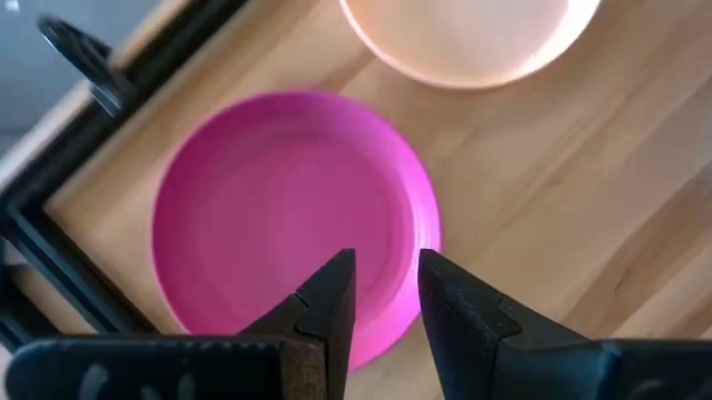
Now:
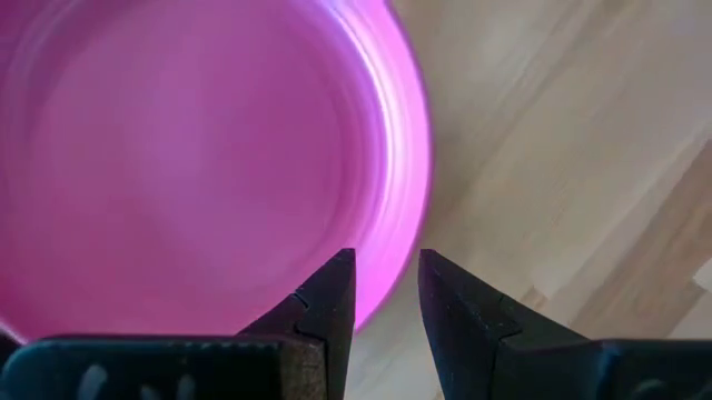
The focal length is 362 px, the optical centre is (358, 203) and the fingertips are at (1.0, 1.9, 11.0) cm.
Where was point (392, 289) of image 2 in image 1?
[411, 325]
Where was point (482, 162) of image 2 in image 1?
[480, 250]
